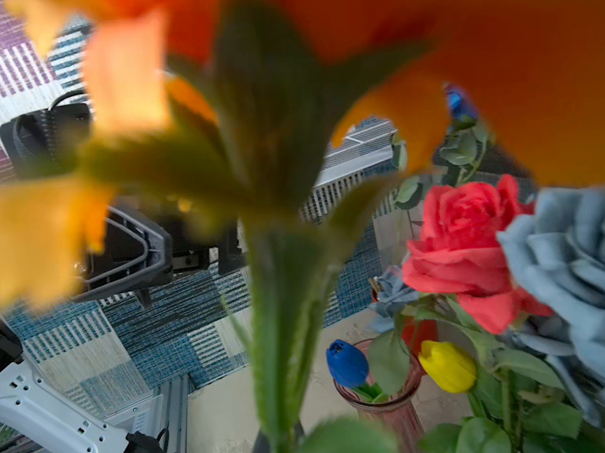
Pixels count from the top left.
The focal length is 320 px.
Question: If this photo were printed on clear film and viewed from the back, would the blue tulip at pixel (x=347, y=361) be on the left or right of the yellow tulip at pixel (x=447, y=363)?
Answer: right

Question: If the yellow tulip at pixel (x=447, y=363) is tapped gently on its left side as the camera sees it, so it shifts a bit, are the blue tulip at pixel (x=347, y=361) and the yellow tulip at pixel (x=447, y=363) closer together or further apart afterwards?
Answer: further apart

